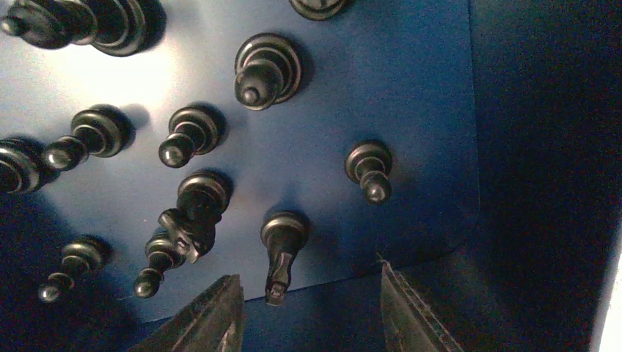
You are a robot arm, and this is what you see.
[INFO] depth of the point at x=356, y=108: 3.9 inches
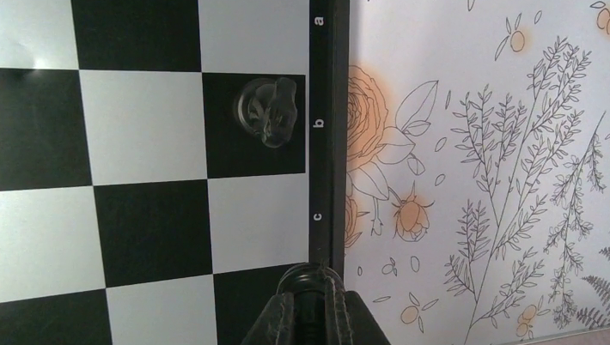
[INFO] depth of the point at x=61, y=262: 4.1 inches
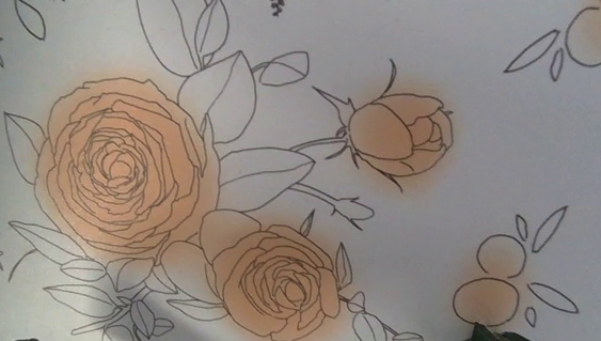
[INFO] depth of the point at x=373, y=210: 3.7 inches
